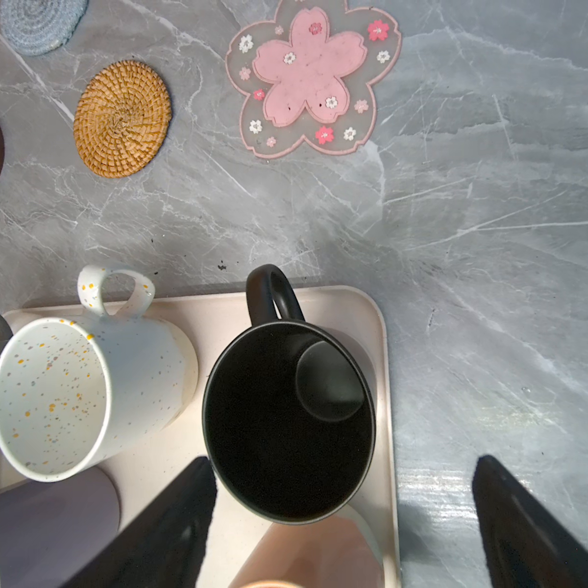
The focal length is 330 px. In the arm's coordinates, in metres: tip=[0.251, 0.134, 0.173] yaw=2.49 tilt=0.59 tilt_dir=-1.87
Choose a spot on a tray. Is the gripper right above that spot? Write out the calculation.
Tray: at (212, 317)
Going straight down, the gripper lands at: (385, 377)
Error right in the picture ≈ -0.146 m
Error up in the picture ≈ 0.041 m
Picture right, in the arm's axes = (cos(yaw), sin(yaw)) = (cos(2.49), sin(2.49)) = (-0.795, 0.606)
Picture up, in the arm's axes = (-sin(yaw), cos(yaw)) = (-0.606, -0.795)
Move = error right × picture right + error up × picture up = -0.146 × (-0.795, 0.606) + 0.041 × (-0.606, -0.795) = (0.091, -0.121) m
Target = tip + move = (0.251, 0.134) + (0.091, -0.121) = (0.342, 0.013) m
Length of the move = √(0.091² + (-0.121)²) = 0.151 m
Lined up (within 0.02 m)? 0.151 ≥ 0.02, so no
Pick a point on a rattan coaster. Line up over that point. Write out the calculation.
Rattan coaster: at (123, 109)
Going straight down, the gripper lands at: (385, 377)
Error right in the picture ≈ -0.246 m
Error up in the picture ≈ 0.226 m
Picture right, in the arm's axes = (cos(yaw), sin(yaw)) = (cos(2.49), sin(2.49)) = (-0.795, 0.606)
Picture up, in the arm's axes = (-sin(yaw), cos(yaw)) = (-0.606, -0.795)
Move = error right × picture right + error up × picture up = -0.246 × (-0.795, 0.606) + 0.226 × (-0.606, -0.795) = (0.059, -0.329) m
Target = tip + move = (0.251, 0.134) + (0.059, -0.329) = (0.310, -0.195) m
Length of the move = √(0.059² + (-0.329)²) = 0.334 m
Lined up to begin with (within 0.02 m)? 0.334 ≥ 0.02, so no
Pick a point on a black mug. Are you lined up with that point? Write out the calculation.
Black mug: at (290, 425)
Going straight down, the gripper lands at: (385, 377)
Error right in the picture ≈ -0.064 m
Error up in the picture ≈ -0.029 m
Picture right, in the arm's axes = (cos(yaw), sin(yaw)) = (cos(2.49), sin(2.49)) = (-0.795, 0.606)
Picture up, in the arm's axes = (-sin(yaw), cos(yaw)) = (-0.606, -0.795)
Move = error right × picture right + error up × picture up = -0.064 × (-0.795, 0.606) + (-0.029) × (-0.606, -0.795) = (0.068, -0.016) m
Target = tip + move = (0.251, 0.134) + (0.068, -0.016) = (0.319, 0.118) m
Length of the move = √(0.068² + (-0.016)²) = 0.070 m
Lined up (within 0.02 m)? 0.070 ≥ 0.02, so no
